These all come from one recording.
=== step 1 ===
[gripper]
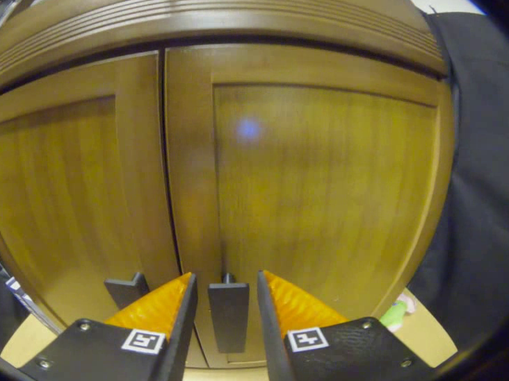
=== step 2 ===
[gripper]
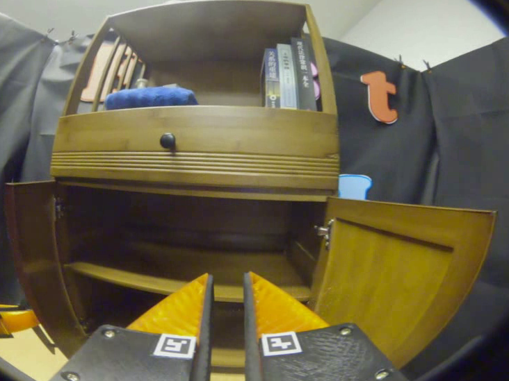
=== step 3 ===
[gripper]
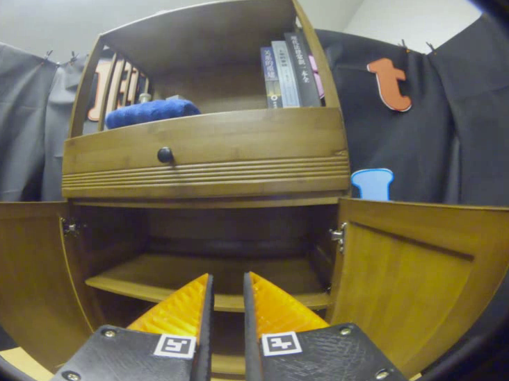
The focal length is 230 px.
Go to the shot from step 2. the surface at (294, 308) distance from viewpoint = 10.0 centimeters
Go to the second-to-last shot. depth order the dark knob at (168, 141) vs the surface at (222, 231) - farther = The surface at (222, 231)
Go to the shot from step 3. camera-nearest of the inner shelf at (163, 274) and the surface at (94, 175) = The surface at (94, 175)
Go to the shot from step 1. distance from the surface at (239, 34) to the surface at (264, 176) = 11.2 centimeters
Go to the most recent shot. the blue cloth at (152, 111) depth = 37.0 centimeters
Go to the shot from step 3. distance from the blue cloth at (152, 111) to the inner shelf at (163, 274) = 42.5 centimeters
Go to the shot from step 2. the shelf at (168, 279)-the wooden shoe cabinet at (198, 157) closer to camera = The wooden shoe cabinet
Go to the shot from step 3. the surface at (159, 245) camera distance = 68.7 centimeters
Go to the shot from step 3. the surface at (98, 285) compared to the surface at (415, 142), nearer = The surface at (98, 285)
